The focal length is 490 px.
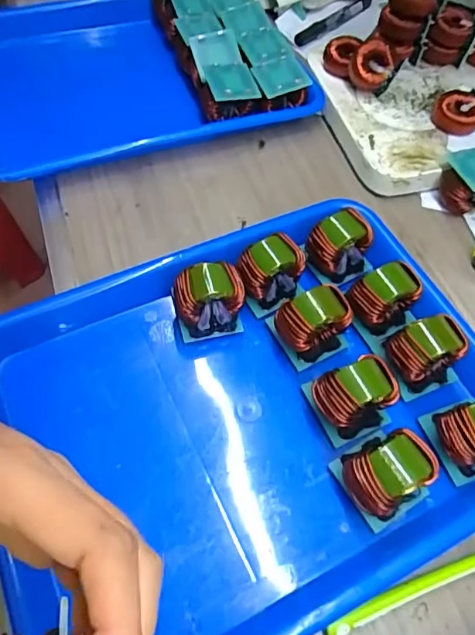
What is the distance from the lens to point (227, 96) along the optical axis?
1.429ft

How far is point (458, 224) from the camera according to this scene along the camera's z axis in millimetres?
452

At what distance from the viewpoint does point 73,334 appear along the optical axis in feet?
1.161

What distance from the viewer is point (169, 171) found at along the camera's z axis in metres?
0.454

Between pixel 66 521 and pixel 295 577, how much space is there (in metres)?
0.199

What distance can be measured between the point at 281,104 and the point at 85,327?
0.927ft

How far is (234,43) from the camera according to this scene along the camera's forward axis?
466mm

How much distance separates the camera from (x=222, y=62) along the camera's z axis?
455mm

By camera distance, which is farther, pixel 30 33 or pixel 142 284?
pixel 30 33

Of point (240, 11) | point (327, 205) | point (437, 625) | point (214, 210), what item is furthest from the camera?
point (240, 11)

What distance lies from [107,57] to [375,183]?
0.353m

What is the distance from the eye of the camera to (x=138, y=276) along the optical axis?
35.8cm

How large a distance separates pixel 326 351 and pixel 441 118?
0.269m

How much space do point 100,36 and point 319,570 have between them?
1.880 feet

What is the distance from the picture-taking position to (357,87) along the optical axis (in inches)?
19.11

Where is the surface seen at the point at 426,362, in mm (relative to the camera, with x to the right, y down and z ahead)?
(122, 28, 327)

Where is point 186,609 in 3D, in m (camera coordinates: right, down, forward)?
(-0.028, 0.160, 0.279)

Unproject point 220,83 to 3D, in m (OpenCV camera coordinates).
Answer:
(-0.015, -0.212, 0.437)

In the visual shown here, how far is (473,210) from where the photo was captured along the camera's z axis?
45.3cm

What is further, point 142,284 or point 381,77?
point 381,77

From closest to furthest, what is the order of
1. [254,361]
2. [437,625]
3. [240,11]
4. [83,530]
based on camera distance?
[83,530] → [437,625] → [254,361] → [240,11]

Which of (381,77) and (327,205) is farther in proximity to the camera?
(381,77)

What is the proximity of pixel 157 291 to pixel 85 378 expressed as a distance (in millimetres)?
82
